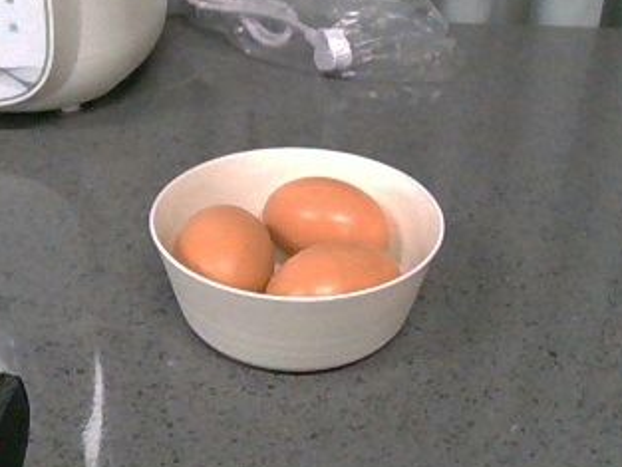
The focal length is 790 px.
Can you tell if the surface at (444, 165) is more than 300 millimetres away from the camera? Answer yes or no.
Yes.

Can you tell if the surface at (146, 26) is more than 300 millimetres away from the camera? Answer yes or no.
Yes.

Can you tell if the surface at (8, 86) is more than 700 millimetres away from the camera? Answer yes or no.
No.

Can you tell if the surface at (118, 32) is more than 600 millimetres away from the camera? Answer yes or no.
No.

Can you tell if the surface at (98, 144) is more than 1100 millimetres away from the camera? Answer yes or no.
No.

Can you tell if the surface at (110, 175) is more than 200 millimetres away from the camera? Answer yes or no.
Yes.

